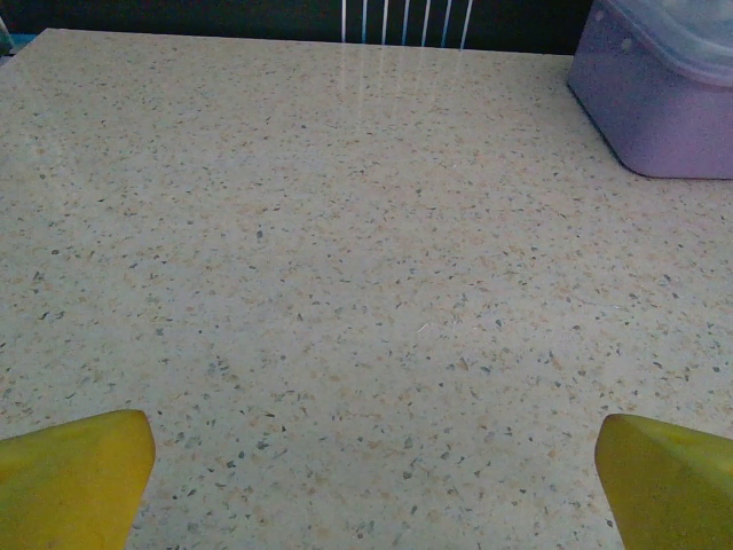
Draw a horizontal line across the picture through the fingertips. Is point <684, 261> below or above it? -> above
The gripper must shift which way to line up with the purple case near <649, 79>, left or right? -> right
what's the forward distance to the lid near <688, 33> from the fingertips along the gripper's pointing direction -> 20.2cm
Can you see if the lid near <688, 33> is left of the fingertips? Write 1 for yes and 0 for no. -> 0
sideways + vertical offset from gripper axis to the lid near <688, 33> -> right 16.6cm, up 8.0cm
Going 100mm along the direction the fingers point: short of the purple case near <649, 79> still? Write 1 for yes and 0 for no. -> 1
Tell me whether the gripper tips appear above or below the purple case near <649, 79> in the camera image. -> below
